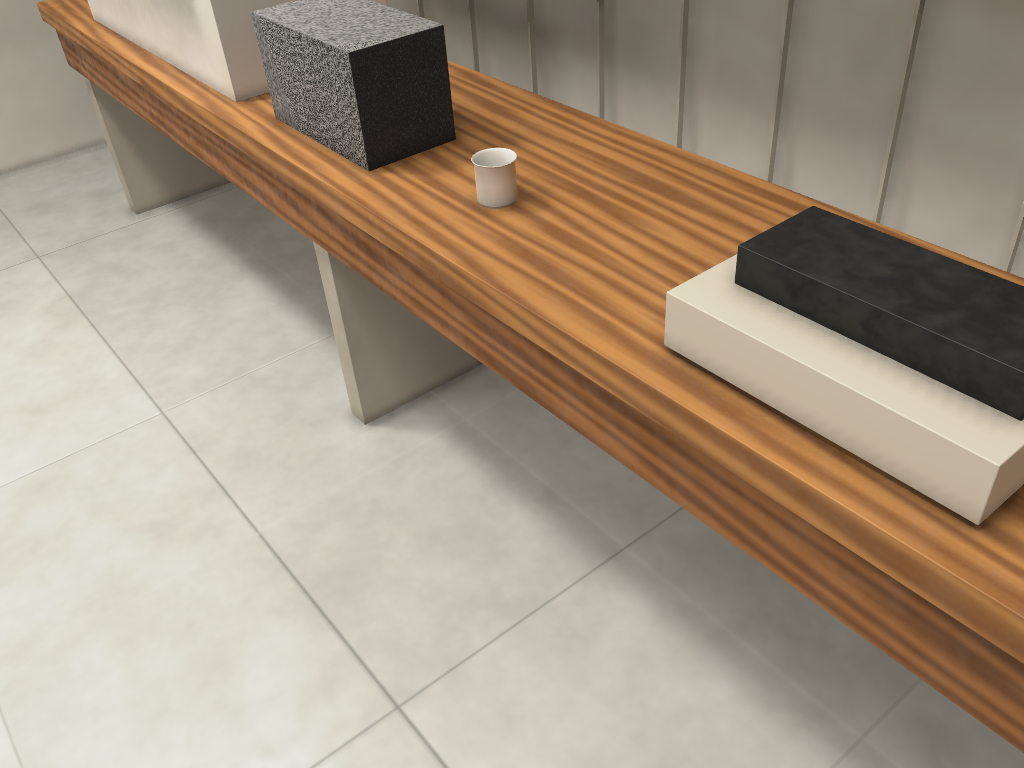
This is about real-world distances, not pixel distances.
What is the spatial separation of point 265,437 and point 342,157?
0.834 meters

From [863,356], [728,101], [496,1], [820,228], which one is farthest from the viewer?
[496,1]

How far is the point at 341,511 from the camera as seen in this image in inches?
84.69

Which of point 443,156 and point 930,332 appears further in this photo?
point 443,156

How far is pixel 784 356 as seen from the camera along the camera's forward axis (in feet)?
3.636

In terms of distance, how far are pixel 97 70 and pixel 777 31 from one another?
2120 mm

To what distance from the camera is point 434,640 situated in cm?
184.3

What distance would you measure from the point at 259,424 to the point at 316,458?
233mm

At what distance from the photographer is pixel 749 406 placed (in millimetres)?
1186

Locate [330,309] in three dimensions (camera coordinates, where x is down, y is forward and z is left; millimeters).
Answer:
(-183, 2226, 446)

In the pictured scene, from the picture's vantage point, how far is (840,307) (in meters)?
1.110

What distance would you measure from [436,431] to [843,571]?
1387 millimetres

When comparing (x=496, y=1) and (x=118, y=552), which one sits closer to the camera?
(x=118, y=552)

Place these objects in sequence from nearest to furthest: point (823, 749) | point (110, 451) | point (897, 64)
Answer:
point (823, 749) → point (897, 64) → point (110, 451)

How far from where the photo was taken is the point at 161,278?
308.8cm

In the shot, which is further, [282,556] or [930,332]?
[282,556]

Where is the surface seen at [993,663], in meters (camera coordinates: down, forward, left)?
(0.305, 0.987, -0.525)

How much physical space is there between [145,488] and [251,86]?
1029mm

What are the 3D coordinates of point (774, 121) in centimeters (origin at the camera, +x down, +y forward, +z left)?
(-71.7, 247.4, -71.7)

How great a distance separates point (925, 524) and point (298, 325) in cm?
214.2

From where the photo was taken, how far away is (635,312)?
54.20 inches

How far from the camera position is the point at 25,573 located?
6.762 feet

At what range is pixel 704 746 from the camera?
5.329 ft
